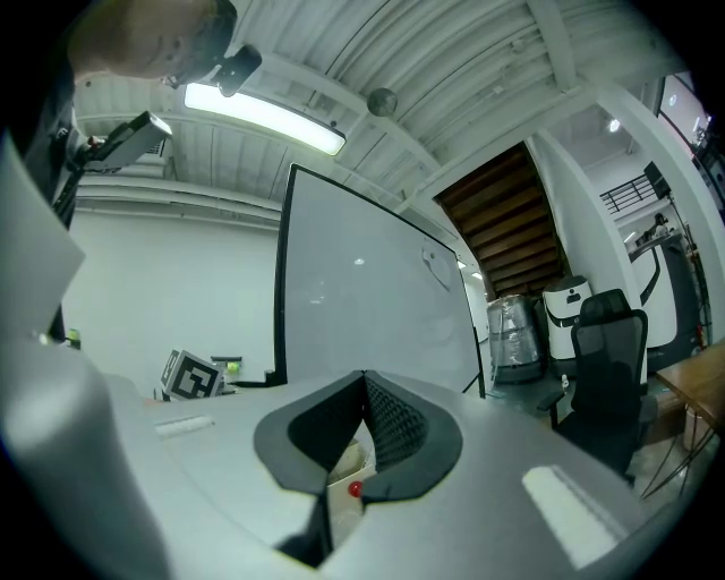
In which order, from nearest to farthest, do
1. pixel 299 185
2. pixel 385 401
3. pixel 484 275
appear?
1. pixel 385 401
2. pixel 299 185
3. pixel 484 275

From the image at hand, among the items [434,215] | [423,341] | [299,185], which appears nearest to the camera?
[299,185]

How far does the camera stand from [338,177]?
173.2cm

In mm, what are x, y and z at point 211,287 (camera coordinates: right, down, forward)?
(-1554, -1, 1409)

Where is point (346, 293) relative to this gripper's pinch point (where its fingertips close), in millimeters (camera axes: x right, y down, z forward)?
(-40, -35, 344)

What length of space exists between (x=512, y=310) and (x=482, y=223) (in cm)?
115.4

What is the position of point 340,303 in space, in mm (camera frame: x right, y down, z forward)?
(-59, 40, 431)

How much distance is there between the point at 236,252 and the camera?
165.4 centimetres

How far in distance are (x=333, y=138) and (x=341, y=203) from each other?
93.6 cm

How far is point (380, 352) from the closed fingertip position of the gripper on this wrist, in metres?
0.388

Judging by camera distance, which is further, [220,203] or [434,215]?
[434,215]

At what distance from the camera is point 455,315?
34.94 inches

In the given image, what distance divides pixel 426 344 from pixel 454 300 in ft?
1.470

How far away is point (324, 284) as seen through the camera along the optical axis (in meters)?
0.416

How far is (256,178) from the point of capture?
1.506 meters

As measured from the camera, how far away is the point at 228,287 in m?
1.518

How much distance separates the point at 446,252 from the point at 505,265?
2060mm

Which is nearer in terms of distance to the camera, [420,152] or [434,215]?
[420,152]

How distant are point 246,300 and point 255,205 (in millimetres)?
993

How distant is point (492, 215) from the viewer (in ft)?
5.724

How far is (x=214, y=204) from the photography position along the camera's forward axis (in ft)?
4.286

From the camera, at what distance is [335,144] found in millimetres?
1056

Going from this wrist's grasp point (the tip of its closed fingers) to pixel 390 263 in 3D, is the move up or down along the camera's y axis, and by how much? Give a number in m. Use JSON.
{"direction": "up", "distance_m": 0.141}

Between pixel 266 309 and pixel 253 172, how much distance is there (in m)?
1.488

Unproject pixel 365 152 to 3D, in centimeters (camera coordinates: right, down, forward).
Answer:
(1.7, -136.0, 146.3)

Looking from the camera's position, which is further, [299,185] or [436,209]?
[436,209]

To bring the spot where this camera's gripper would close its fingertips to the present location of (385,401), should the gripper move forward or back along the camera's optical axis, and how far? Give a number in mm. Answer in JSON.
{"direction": "back", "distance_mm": 26}
